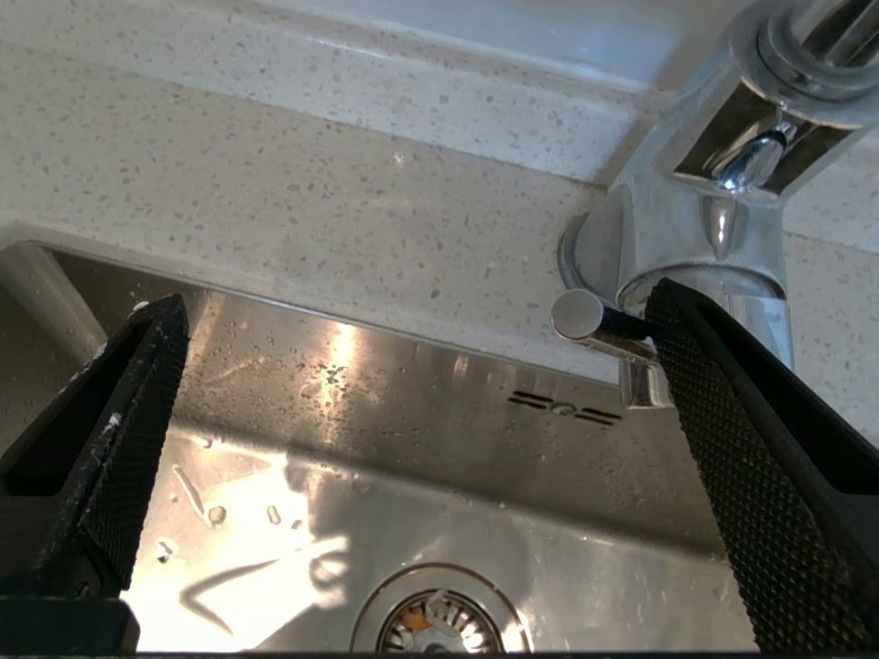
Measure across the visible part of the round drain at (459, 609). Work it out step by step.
Physical size: about 9.5 cm
Opposite edges: (364, 609), (513, 609)
Size in the image = 513 - 364 = 149 px
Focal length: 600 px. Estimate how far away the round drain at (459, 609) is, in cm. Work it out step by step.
Distance from the camera = focal length * physical size / size in the image = 600 * 9.5 / 149 = 38.3 cm
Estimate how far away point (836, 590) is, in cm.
6.7
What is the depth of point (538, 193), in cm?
30.0
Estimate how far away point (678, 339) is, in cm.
10.8
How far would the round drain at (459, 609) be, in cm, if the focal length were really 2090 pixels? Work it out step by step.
Distance from the camera = focal length * physical size / size in the image = 2090 * 9.5 / 149 = 133.3 cm
